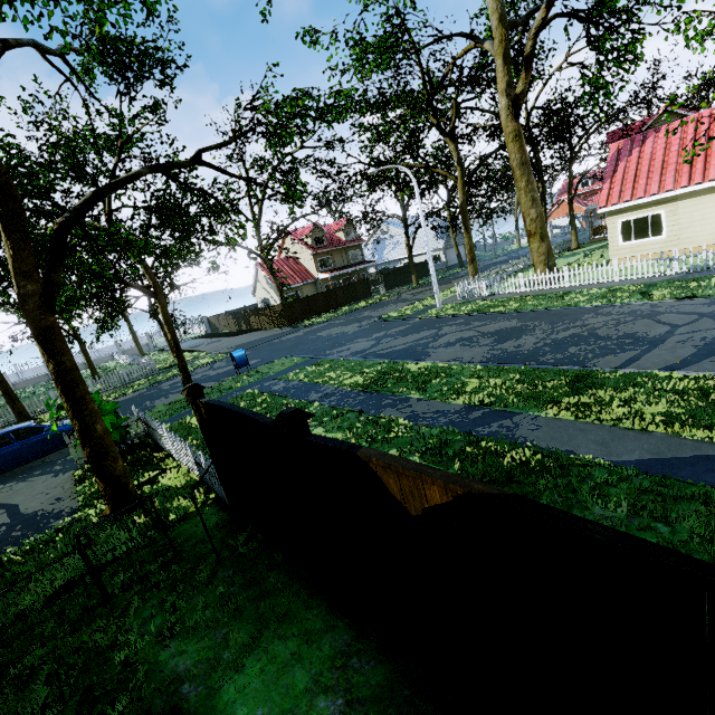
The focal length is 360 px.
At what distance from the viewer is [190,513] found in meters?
6.78

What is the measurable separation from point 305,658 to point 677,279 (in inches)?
732

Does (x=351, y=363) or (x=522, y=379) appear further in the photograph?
(x=351, y=363)

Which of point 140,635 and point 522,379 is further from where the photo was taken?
point 522,379

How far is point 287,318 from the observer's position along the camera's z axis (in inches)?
1321

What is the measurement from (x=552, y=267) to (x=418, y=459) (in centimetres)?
1856

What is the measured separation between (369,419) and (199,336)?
4435cm

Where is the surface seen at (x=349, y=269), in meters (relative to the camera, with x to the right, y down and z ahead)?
(-0.99, -10.33, 42.09)

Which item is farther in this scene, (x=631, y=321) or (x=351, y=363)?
(x=351, y=363)

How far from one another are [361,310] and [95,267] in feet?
79.9

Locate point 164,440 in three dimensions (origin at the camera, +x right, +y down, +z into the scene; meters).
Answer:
(-5.13, 2.21, 9.51)

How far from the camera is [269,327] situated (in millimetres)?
36656

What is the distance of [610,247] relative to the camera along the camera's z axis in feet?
67.0

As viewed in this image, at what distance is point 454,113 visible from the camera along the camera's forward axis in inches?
1047

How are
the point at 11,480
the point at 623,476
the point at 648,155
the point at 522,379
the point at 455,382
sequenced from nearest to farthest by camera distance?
the point at 623,476 < the point at 522,379 < the point at 455,382 < the point at 11,480 < the point at 648,155

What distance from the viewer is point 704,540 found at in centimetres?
392

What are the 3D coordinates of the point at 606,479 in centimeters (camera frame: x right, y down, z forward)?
(359, 177, 517)

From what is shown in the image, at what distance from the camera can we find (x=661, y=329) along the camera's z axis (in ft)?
34.0

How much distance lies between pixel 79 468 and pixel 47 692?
861cm

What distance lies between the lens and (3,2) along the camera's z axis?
4.80 m

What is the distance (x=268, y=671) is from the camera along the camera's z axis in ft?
11.8

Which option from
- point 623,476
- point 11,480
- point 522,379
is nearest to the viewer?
point 623,476

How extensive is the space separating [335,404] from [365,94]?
95.2ft
